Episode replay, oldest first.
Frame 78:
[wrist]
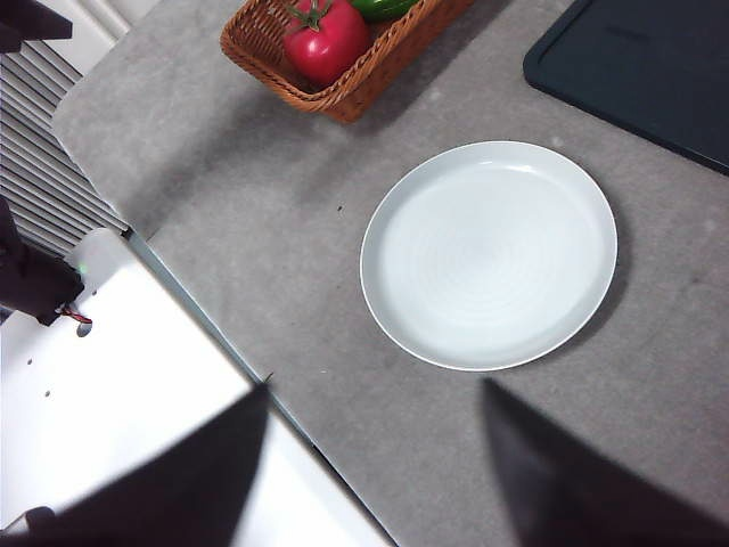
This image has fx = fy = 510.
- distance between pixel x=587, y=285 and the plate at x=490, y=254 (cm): 7
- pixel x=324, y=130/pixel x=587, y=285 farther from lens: pixel x=324, y=130
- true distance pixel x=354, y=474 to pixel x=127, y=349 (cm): 26
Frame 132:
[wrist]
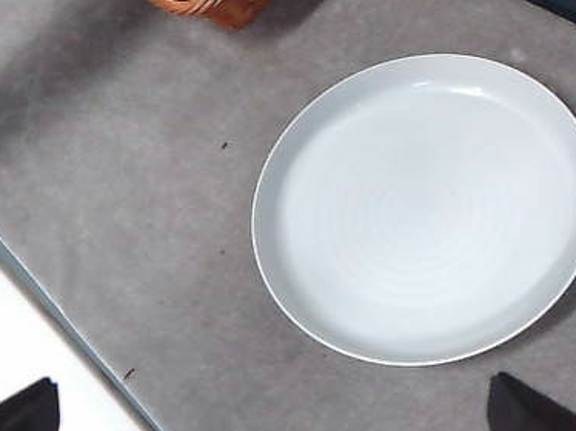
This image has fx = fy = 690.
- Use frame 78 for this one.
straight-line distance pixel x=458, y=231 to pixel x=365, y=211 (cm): 9
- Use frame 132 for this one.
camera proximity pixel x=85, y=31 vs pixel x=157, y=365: pixel x=157, y=365
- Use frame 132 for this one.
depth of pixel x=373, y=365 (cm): 37
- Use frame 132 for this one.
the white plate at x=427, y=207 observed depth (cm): 39
